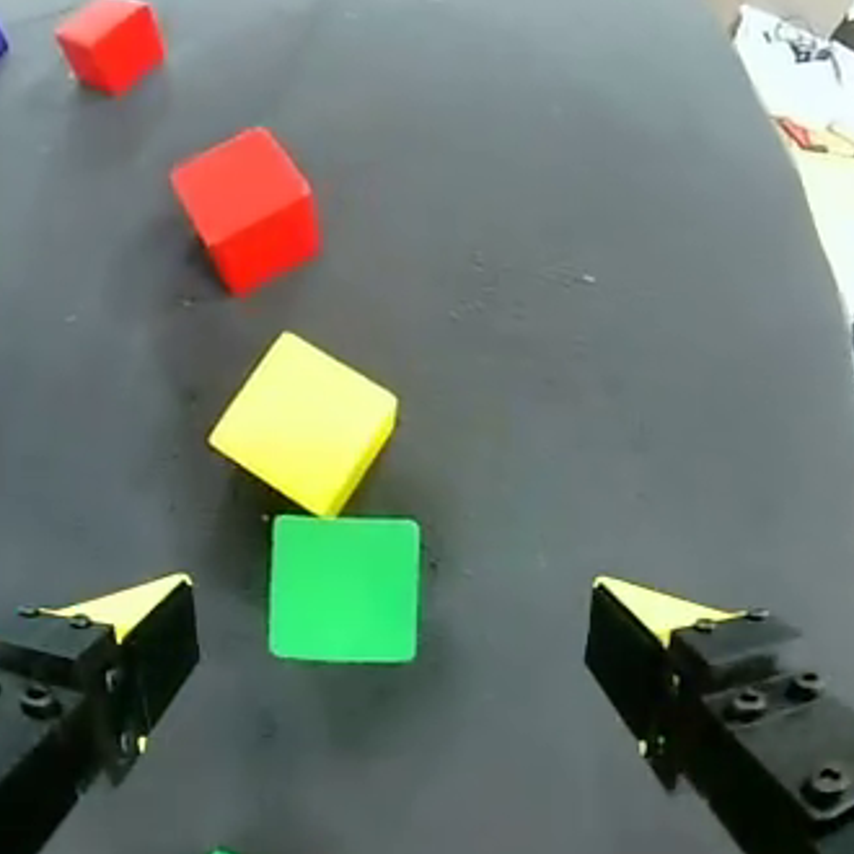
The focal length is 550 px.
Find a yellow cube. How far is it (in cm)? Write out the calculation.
Position in the image: (304, 425)
Opposite edges: (246, 384), (369, 465)
Apparent span = sqrt((369 - 246)^2 + (465 - 384)^2) = 147 px
Real span ≈ 3.2 cm
Depth = focal length * real span / apparent span = 550 * 3.2 / 147 = 12.0 cm
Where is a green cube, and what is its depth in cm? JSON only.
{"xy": [345, 570], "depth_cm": 10.6}
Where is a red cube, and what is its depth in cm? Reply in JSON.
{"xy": [247, 195], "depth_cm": 13.0}
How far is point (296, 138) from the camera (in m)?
0.173
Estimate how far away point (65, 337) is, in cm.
15.0
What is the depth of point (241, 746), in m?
0.118
